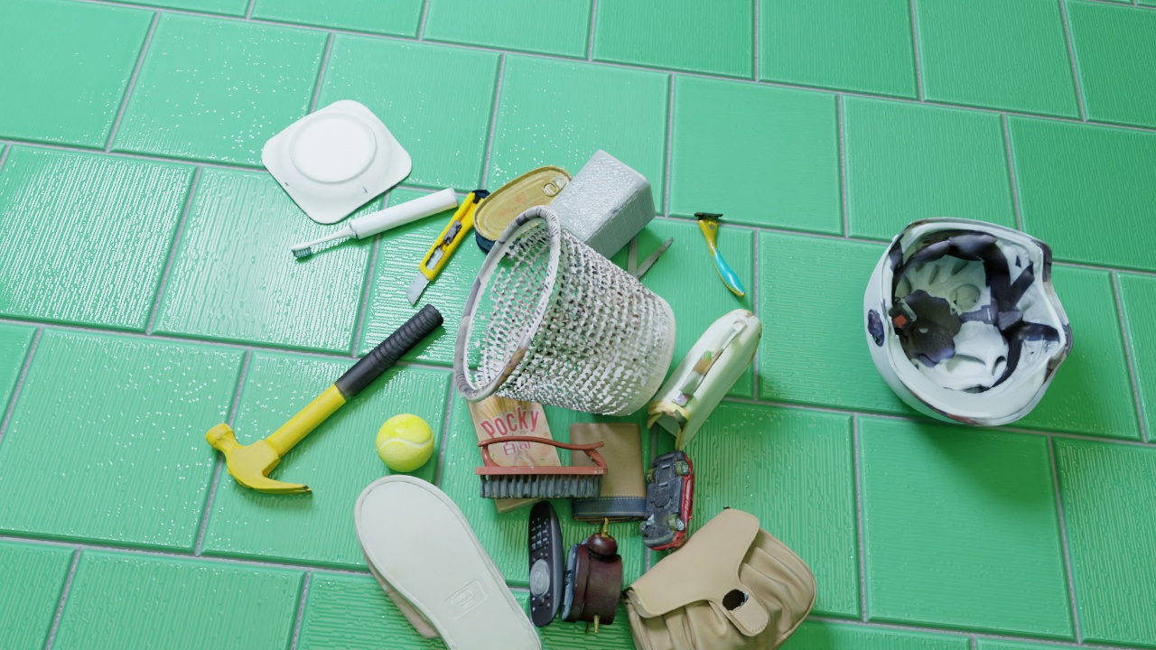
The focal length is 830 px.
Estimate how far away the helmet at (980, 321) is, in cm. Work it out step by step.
Edges: (864, 324), (1070, 325)
True size across the view ≈ 25.1 cm
Size in the image = √((1070 − 864)² + (325 − 324)²) = 206 px
Distance from the camera = focal length × true size ÷ size in the image = 830 × 25.1 ÷ 206 = 101.1 cm
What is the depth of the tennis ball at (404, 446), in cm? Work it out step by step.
Edges: (404, 413), (404, 473)
True size across the view ≈ 6.8 cm
Size in the image = 473 − 413 = 60 px
Distance from the camera = focal length × true size ÷ size in the image = 830 × 6.8 ÷ 60 = 94.1 cm
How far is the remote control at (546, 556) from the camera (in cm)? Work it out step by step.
Edges: (546, 500), (546, 625)
True size across the view ≈ 13.8 cm
Size in the image = 625 − 500 = 125 px
Distance from the camera = focal length × true size ÷ size in the image = 830 × 13.8 ÷ 125 = 91.6 cm
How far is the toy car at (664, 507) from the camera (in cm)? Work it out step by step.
Edges: (676, 450), (662, 551)
True size across the view ≈ 11.5 cm
Size in the image = √((676 − 662)² + (551 − 450)²) = 102 px
Distance from the camera = focal length × true size ÷ size in the image = 830 × 11.5 ÷ 102 = 93.6 cm
